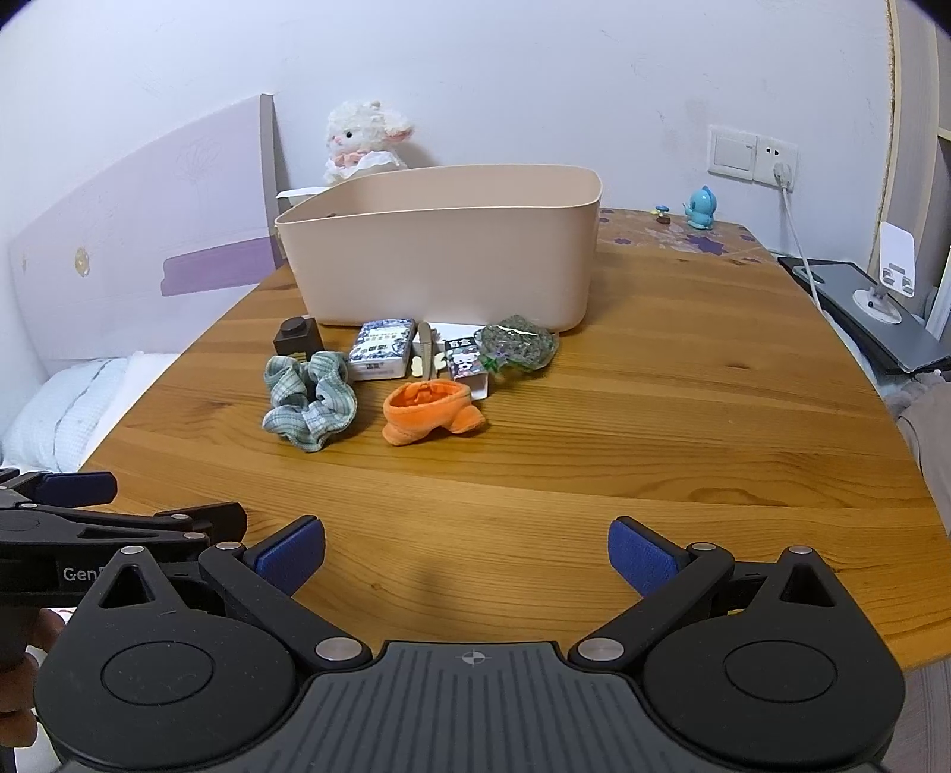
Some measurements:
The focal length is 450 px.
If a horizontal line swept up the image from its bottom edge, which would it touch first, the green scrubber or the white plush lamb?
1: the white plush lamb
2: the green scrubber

2: the green scrubber

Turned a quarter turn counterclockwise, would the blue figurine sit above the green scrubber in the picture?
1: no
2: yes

2: yes

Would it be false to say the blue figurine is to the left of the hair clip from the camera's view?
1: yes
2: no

1: yes

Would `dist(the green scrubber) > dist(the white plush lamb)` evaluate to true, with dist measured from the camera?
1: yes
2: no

2: no

